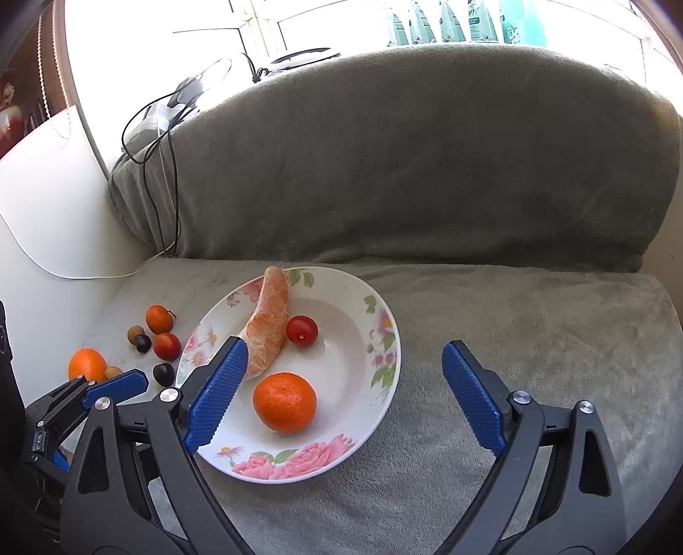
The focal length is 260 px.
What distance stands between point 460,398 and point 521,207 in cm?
18.1

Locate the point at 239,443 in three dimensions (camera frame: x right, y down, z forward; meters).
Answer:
(-0.070, 0.117, 0.138)

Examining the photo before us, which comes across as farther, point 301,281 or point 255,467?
point 301,281

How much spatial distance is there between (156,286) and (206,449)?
315 mm

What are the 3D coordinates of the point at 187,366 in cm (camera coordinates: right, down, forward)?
(-13.2, 8.2, 18.3)

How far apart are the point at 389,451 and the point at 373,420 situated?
3.4 cm

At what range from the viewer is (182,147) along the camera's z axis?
0.25m

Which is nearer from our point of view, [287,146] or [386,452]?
[386,452]

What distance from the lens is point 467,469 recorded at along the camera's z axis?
0.11m

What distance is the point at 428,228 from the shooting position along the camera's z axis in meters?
0.24

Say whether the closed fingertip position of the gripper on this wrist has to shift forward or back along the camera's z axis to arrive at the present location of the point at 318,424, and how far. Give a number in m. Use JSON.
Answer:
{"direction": "forward", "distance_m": 0.019}

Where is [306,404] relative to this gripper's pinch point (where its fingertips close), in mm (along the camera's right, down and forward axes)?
(-24, 46, 16)

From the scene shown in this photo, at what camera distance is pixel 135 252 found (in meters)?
0.43

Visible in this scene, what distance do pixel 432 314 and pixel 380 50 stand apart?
21.5cm

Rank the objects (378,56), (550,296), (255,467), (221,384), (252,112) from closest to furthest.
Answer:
1. (221,384)
2. (255,467)
3. (378,56)
4. (550,296)
5. (252,112)

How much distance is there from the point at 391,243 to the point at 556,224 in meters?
0.17

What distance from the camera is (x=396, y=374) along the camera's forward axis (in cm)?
14.1

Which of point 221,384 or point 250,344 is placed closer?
point 221,384

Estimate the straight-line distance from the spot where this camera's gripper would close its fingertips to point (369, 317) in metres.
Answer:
0.06

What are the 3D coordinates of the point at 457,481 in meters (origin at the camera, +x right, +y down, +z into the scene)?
(0.067, 0.123, 0.105)

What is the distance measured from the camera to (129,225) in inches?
15.02

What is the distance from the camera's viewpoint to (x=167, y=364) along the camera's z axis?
21.1cm

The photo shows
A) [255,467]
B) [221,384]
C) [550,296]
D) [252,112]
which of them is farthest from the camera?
[252,112]

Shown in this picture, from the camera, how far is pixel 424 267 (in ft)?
0.79

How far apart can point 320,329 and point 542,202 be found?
222mm

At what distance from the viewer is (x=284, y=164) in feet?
0.77

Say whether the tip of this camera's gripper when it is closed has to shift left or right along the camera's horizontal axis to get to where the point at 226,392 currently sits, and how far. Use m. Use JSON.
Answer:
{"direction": "left", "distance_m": 0.046}
